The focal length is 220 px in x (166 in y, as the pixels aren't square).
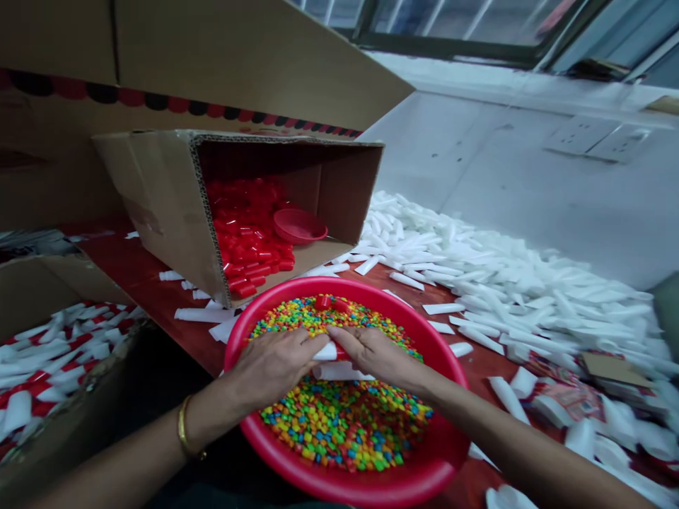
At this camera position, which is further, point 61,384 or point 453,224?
point 453,224

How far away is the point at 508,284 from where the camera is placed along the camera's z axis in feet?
2.459

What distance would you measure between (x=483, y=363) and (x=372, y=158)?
0.616 metres

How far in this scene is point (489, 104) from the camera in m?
0.700

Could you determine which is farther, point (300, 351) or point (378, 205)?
point (378, 205)

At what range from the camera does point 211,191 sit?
0.463 m

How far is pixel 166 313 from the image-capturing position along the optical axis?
346mm

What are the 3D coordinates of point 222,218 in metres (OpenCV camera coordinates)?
(-0.232, -0.096, 0.404)

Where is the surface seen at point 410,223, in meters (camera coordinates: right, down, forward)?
(0.247, -0.151, 0.885)

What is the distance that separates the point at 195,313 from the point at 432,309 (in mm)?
567

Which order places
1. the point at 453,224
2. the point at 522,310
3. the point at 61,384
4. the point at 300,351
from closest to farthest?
the point at 300,351, the point at 61,384, the point at 522,310, the point at 453,224

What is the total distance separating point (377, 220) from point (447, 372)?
0.606 m

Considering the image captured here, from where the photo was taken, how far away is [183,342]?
327mm

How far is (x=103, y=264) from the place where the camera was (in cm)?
38.9

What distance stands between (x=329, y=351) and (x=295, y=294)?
0.552 ft

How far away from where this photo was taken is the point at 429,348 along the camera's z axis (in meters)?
0.401

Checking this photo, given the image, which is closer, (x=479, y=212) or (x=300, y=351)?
(x=300, y=351)

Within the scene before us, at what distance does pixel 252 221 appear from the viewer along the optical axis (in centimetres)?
52.5

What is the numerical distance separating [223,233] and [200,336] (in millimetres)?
246

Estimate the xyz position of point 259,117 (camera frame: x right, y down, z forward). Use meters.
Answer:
(-0.183, -0.413, 0.475)

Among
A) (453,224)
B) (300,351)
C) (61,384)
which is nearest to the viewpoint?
(300,351)

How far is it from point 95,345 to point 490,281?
112.4 cm

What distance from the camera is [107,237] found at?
45.3 centimetres
